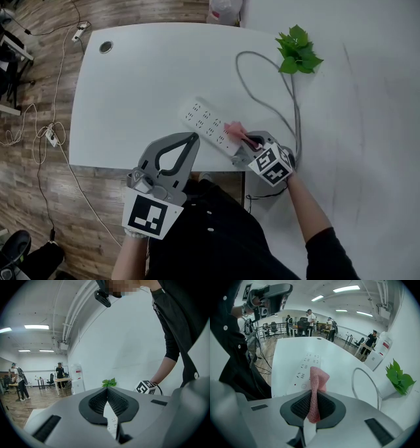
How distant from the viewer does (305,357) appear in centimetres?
23.8

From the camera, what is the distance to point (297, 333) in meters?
1.884

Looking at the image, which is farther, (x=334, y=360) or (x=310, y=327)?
(x=310, y=327)

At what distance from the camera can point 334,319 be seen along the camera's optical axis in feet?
14.824

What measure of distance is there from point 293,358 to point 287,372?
0.103m

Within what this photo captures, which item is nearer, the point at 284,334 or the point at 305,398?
the point at 305,398

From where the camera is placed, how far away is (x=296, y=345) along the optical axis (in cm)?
41.7

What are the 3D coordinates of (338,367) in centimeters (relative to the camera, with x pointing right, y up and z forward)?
(12.6, -1.8, 26.7)

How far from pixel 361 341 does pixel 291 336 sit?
535.9cm

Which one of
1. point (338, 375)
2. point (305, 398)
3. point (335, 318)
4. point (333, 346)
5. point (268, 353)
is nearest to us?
point (305, 398)

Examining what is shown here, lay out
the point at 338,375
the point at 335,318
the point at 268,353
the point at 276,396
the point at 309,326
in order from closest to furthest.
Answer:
1. the point at 276,396
2. the point at 338,375
3. the point at 268,353
4. the point at 309,326
5. the point at 335,318

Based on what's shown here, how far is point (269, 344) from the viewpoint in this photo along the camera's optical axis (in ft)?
7.139

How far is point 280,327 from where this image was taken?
368.7 centimetres

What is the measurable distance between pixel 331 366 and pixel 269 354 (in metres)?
2.241

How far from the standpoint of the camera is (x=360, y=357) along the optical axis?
8.118ft

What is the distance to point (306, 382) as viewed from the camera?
0.147m

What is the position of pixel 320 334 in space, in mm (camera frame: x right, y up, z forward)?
(556, 3092, 4966)

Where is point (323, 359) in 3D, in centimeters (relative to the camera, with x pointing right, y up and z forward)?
(5.3, 2.6, 30.5)

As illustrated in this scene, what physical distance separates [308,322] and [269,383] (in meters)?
2.281

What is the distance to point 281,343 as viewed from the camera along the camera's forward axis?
412mm

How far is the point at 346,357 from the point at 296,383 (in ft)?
1.313

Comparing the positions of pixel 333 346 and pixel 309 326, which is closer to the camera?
pixel 333 346

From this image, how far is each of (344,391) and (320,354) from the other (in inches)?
10.11
